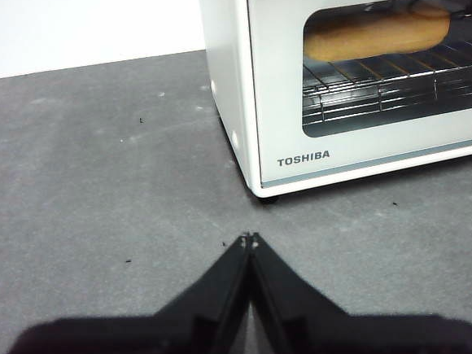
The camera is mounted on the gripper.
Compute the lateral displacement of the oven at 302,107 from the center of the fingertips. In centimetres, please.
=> Best guess: 3.6 centimetres right.
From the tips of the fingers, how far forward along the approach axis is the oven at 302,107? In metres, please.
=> Approximately 0.150 metres.
